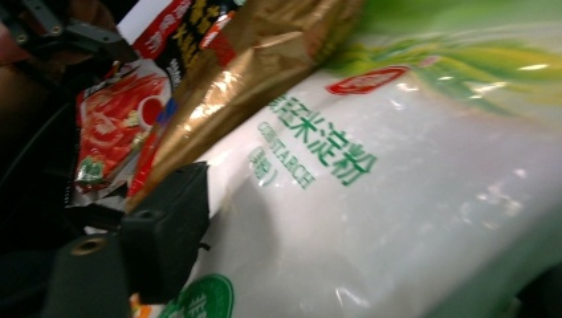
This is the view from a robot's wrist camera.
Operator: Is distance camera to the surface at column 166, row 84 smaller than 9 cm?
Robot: no
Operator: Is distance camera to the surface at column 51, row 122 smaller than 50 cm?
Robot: yes
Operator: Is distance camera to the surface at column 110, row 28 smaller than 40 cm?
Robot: yes
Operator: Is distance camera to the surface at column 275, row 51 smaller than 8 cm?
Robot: no
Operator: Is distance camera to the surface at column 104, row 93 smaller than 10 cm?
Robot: no
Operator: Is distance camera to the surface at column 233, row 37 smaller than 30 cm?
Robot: yes
